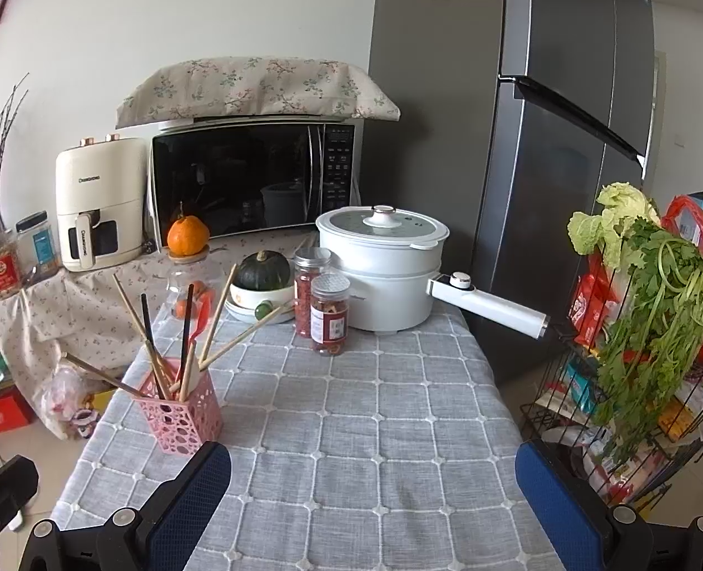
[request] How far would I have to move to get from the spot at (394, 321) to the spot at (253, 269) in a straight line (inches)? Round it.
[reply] ~10 in
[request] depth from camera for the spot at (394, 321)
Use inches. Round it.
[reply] ~23 in
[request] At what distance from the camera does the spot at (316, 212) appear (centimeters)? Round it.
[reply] ~78 cm
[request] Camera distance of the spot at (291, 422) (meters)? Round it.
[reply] ~0.41 m
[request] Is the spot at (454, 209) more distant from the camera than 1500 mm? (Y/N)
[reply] N
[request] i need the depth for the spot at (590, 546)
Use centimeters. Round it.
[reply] ~5 cm
